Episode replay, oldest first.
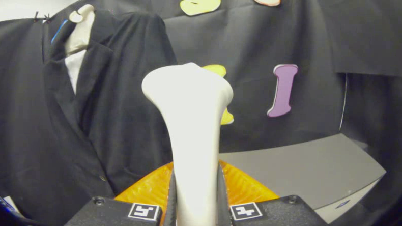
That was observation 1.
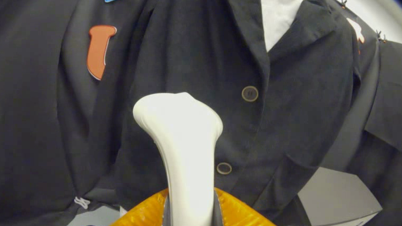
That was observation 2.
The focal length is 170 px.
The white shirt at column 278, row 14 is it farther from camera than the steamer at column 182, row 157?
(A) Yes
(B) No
A
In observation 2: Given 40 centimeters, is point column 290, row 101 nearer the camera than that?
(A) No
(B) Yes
B
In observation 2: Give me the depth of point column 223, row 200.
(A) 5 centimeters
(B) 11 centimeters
B
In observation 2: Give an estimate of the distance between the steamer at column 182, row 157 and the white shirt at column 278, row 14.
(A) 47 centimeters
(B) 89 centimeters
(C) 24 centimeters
C
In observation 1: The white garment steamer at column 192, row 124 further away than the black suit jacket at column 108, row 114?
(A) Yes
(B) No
B
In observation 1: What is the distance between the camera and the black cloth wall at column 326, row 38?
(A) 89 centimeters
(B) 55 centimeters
B
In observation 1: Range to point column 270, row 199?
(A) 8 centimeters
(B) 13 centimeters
A
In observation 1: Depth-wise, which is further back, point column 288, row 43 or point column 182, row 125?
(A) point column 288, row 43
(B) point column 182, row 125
A
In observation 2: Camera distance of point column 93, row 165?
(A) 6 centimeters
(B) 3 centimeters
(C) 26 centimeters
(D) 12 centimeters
C
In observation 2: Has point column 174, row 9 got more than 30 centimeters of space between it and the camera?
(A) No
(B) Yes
A
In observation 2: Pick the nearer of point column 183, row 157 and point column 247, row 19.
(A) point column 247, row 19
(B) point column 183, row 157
B
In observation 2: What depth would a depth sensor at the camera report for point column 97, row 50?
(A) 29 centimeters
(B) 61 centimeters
B
